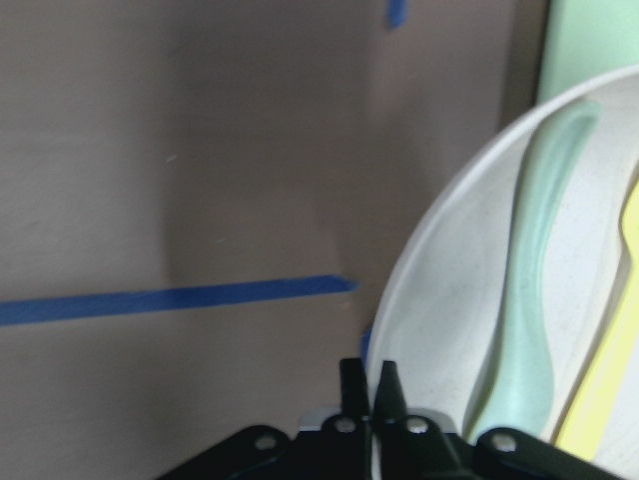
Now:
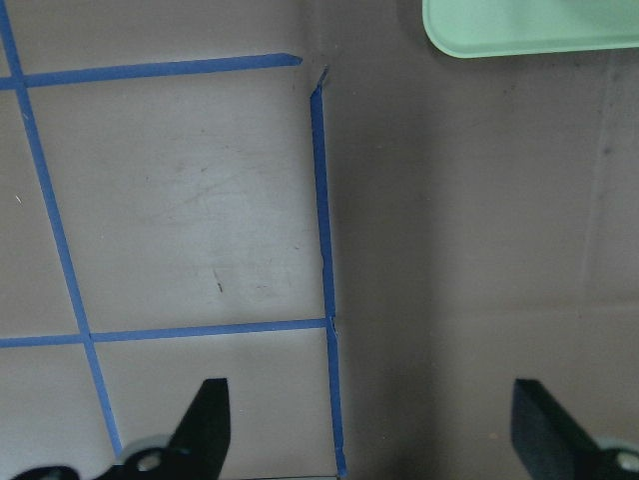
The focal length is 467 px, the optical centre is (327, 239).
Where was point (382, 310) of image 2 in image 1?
out of view
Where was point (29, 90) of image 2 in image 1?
out of view
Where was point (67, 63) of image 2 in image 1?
out of view
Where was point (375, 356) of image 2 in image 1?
out of view
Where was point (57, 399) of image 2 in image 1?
out of view
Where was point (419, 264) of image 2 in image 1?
out of view
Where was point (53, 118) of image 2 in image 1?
out of view
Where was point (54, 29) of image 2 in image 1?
out of view
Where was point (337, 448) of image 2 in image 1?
out of view
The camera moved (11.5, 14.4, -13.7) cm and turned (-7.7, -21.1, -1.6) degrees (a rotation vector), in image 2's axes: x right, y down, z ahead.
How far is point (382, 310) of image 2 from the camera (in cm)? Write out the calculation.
Match in image 1: out of view, so can't triangulate
Depth by eye ≈ 45.7 cm
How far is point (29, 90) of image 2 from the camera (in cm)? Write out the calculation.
Match in image 1: out of view, so can't triangulate
Depth by eye ≈ 38.1 cm
